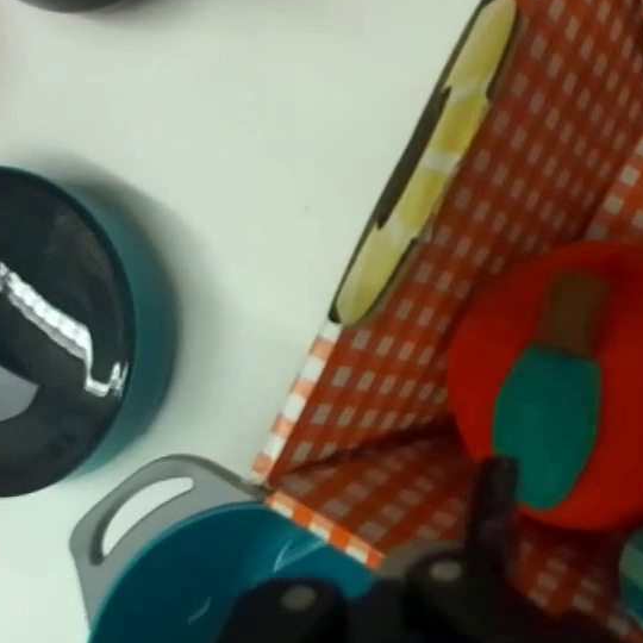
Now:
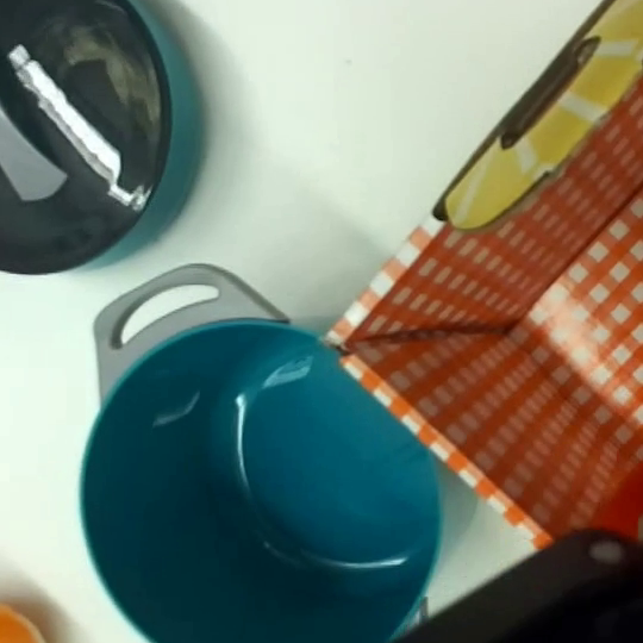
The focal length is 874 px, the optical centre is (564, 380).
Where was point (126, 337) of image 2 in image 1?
[107, 549]
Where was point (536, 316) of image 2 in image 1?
hidden
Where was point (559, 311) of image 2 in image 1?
hidden
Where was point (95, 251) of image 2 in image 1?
[85, 453]
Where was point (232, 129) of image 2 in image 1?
[202, 300]
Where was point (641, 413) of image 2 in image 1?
hidden
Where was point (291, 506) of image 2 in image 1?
out of view
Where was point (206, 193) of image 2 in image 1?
[187, 371]
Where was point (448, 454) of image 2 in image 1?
hidden
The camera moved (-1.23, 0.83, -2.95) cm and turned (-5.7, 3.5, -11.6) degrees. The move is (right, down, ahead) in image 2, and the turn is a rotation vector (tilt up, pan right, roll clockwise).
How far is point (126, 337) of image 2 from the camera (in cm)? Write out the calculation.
Same point in image 1: (107, 549)
Lens distortion: small
Without the rotation = (107, 549) rotated by (5.7, -3.5, 11.6) degrees = (25, 362)
Shift in x = 25 − 126 = -101 px
Pixels from centre = 25 − 564 = -539 px
Depth = (focal length × move right − pixels from centre × move ahead) ÷ shift = (874 × (-1.23) − (-539) × (-2.95)) ÷ (-101) = (-1075.02 − 1590.05) ÷ (-101) = -2665.07 ÷ (-101) = 26.4 cm
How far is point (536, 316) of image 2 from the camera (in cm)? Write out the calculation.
Same point in image 1: hidden, so can't triangulate
Depth by eye ≈ 32.4 cm
